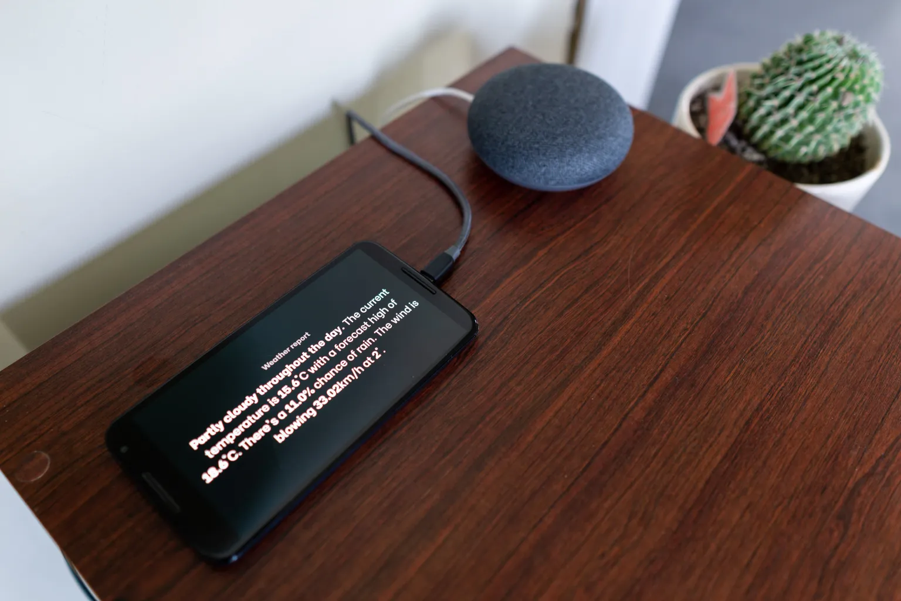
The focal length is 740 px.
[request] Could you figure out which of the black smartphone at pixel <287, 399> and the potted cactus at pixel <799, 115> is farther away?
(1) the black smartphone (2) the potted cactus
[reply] 2
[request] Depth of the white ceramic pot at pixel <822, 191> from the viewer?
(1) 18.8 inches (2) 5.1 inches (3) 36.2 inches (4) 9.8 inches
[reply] 1
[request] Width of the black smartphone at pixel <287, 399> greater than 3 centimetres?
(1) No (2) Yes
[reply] 2
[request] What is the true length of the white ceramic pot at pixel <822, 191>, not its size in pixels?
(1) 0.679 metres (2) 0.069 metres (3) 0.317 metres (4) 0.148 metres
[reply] 4
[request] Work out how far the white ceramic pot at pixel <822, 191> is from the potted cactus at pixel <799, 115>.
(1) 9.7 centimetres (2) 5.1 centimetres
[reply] 2
